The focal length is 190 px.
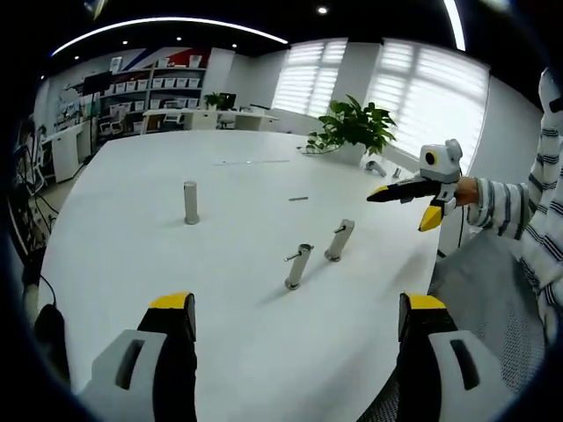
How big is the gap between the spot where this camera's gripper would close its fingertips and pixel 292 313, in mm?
85

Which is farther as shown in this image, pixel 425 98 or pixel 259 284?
pixel 425 98

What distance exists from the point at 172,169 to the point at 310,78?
12.079 ft

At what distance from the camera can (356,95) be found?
2.37 meters

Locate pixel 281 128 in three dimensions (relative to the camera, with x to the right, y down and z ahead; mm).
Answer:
(-270, -1887, 3773)

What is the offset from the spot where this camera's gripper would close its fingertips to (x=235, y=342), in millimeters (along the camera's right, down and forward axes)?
(-59, 61, 24)

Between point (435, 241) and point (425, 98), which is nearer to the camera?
point (435, 241)

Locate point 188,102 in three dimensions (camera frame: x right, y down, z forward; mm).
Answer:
(-2750, -2935, 3629)

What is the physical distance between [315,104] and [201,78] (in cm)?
323.4

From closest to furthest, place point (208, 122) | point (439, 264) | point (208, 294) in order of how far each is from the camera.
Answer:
point (208, 294) < point (439, 264) < point (208, 122)

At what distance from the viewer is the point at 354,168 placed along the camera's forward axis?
88.6cm

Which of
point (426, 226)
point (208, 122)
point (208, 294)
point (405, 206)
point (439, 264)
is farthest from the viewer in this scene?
point (208, 122)

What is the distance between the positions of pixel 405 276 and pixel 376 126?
782 millimetres

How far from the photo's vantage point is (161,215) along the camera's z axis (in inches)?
9.96

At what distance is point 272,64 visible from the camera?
359.9cm

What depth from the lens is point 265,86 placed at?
3927mm

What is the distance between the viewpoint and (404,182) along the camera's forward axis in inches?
12.37

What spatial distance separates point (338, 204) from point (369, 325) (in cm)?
31.3

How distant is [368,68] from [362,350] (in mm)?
3281

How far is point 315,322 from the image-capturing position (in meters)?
0.18

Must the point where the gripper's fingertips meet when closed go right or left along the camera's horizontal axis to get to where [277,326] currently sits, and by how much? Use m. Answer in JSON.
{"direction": "left", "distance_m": 0.021}

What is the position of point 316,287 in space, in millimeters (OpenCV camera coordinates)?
(28, 92, 225)

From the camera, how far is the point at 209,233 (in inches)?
10.12

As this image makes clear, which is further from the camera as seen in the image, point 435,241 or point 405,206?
point 405,206

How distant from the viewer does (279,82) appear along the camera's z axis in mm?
3570

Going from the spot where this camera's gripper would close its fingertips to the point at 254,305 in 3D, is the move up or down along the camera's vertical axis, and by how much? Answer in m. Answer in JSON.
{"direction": "down", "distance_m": 0.039}

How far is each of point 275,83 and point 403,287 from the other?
4775 mm
